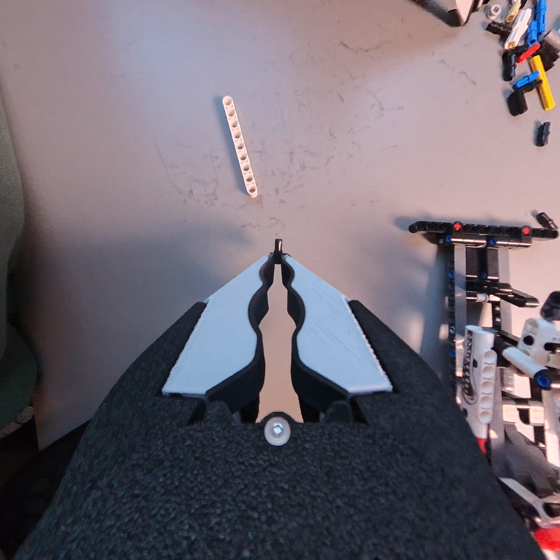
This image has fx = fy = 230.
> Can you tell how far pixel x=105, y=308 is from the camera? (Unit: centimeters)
approximately 18 centimeters
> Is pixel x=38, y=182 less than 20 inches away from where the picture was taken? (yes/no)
yes
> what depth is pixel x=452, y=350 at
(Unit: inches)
approximately 7 inches
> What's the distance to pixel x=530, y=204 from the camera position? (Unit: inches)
approximately 7 inches
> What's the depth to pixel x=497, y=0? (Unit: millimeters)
approximately 175 millimeters
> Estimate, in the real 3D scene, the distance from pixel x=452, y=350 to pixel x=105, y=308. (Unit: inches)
approximately 10 inches
